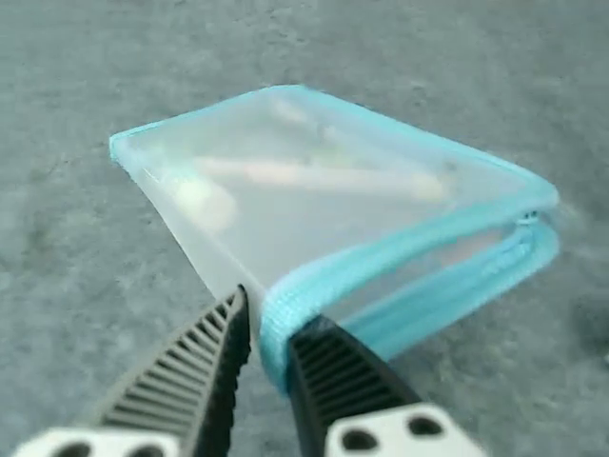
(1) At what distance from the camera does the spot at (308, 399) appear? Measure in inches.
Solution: 3.5 inches.
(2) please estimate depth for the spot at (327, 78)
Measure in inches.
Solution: 11.4 inches.
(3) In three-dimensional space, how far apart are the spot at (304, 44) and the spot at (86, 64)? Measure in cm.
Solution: 14.9 centimetres.
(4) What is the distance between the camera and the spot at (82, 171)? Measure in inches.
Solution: 9.9 inches.
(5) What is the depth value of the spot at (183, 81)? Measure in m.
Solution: 0.286 metres.
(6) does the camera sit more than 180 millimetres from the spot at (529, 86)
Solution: Yep.
